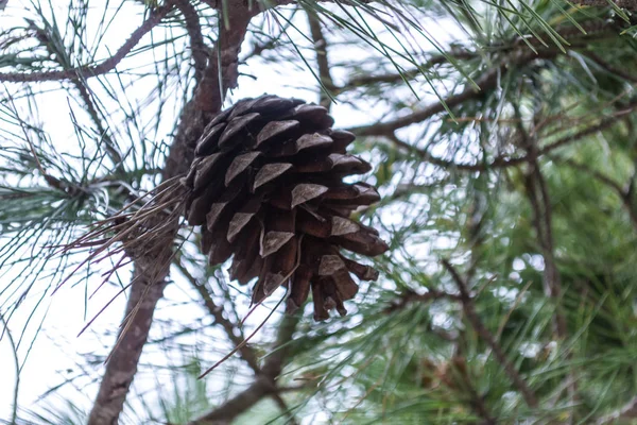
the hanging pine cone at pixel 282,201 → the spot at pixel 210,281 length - 17.2 centimetres.
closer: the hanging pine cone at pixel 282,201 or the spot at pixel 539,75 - The hanging pine cone at pixel 282,201.
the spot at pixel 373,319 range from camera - 54.8 centimetres.
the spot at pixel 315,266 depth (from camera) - 44.0 centimetres.
